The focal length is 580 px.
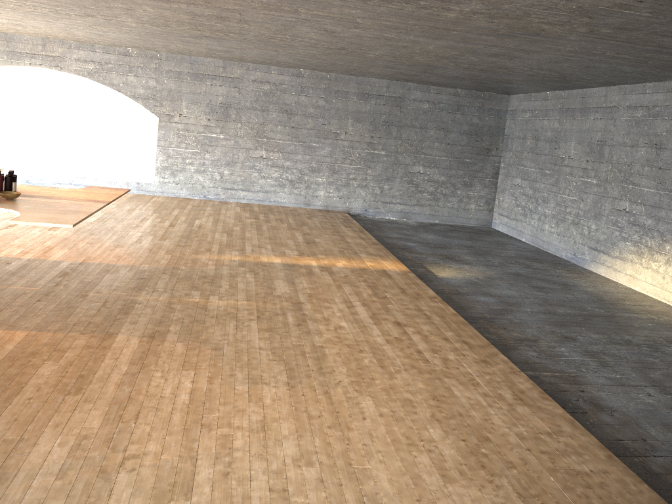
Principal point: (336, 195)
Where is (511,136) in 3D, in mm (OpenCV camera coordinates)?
(3322, -1115, 10962)

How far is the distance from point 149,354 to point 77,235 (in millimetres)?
3549

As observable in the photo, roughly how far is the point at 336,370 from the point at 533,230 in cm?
707

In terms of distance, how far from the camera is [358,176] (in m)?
10.9

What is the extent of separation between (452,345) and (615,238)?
4461 mm

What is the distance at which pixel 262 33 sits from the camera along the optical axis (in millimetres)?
6657

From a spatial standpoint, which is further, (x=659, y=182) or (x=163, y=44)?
(x=163, y=44)

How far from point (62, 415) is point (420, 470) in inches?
68.3

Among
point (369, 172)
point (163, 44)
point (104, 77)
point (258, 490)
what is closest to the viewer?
point (258, 490)

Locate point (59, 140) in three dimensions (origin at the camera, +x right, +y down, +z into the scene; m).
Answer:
(-4.92, -0.98, 10.30)

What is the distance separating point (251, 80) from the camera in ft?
34.0

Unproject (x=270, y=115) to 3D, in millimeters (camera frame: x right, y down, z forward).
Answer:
(-1184, -1449, 10507)

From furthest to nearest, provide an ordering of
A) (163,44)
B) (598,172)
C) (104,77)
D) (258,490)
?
(104,77) > (163,44) > (598,172) > (258,490)

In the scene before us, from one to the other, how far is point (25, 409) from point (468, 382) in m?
2.53

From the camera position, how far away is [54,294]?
4.53 meters

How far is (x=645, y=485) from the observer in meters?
2.75

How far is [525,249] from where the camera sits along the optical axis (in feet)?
30.6

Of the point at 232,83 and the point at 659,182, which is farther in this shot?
the point at 232,83

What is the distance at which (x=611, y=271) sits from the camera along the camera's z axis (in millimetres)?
7757

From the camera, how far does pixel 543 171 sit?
9718 mm

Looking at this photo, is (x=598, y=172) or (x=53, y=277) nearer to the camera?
(x=53, y=277)

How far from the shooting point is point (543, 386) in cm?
398

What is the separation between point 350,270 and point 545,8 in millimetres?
3367
